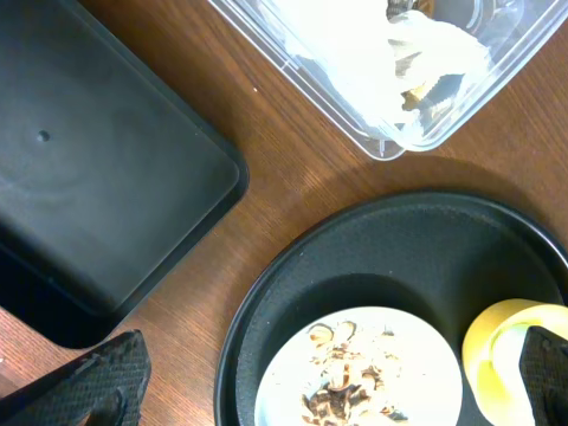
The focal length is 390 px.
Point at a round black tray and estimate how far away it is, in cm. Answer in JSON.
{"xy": [433, 255], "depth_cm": 34.8}
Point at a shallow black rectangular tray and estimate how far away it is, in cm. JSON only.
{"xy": [102, 176], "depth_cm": 29.1}
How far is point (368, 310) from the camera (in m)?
0.331
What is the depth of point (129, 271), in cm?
30.5
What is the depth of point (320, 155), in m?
0.321
